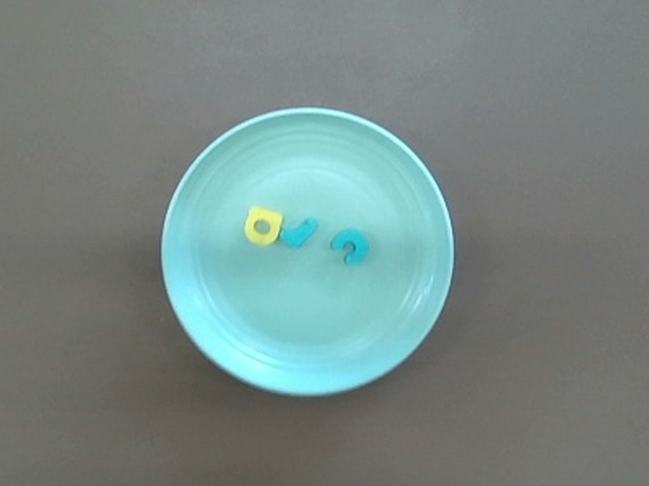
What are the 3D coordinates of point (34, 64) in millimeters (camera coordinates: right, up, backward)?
(-195, 120, -424)

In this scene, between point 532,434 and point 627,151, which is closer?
point 627,151

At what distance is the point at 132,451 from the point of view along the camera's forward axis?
0.473 m

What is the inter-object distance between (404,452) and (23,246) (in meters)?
0.324

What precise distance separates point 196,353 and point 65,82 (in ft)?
0.688

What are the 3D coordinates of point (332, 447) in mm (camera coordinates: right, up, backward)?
(6, -159, -478)

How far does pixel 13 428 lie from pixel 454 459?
0.344 meters

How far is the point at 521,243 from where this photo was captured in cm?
45.6

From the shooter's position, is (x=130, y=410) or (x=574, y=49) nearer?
(x=574, y=49)

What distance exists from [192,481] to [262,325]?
0.144m

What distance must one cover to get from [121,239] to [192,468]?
7.36 inches

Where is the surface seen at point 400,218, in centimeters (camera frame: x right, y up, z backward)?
(5.2, 1.6, -44.0)

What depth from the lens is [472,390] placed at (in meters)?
0.474

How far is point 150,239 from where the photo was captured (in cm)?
44.6

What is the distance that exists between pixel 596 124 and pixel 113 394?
39.7 cm

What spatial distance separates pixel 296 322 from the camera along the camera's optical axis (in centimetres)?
45.2

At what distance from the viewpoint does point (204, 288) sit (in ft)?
1.446

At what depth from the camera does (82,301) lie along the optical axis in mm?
452

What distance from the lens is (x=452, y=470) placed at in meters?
0.484

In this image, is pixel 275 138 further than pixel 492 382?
No

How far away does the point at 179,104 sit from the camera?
432mm
